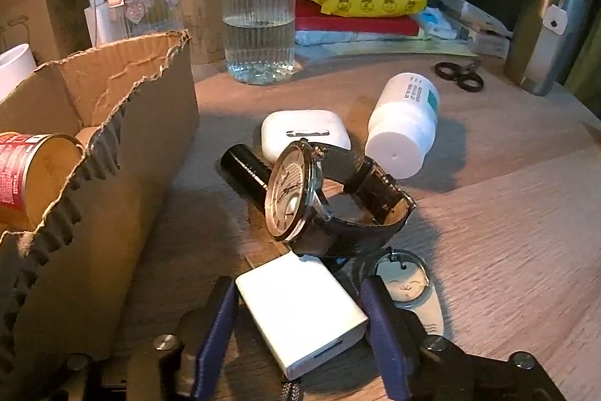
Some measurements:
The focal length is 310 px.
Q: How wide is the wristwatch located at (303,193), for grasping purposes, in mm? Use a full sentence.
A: Side to side, the width of the wristwatch located at (303,193) is about 62 mm.
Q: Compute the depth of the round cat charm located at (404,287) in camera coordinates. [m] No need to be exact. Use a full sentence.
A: The round cat charm located at (404,287) appears at a camera distance of 0.13 m.
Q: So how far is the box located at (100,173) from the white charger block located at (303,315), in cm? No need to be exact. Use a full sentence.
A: The box located at (100,173) and the white charger block located at (303,315) are 9 cm apart.
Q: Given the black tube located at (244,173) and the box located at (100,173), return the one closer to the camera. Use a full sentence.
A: When the black tube located at (244,173) and the box located at (100,173) are compared by distance to the camera, the closer is the box.
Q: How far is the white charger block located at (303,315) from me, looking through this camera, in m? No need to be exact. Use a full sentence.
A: Looking through the camera, the white charger block located at (303,315) is about 0.10 m away.
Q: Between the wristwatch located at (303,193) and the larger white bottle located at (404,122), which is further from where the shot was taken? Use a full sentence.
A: Of the larger white bottle located at (404,122) and the wristwatch located at (303,193), the one sitting further away is the larger white bottle.
